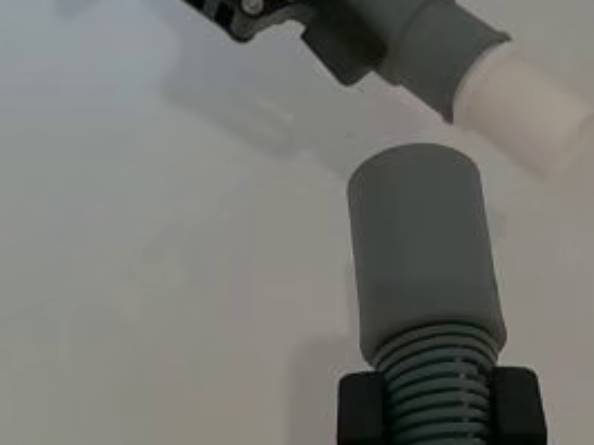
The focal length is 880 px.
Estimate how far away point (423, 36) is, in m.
0.192
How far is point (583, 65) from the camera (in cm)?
42.5
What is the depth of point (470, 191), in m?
0.174
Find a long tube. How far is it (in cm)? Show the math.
Position in the image: (432, 412)
Opposite edges: (373, 368), (495, 358)
Span in the image = √((495 − 373)² + (368 − 358)²) = 122 px
Real span ≈ 2.3 cm
Distance from the camera = focal length × real span / span in the image = 880 × 2.3 / 122 = 16.6 cm
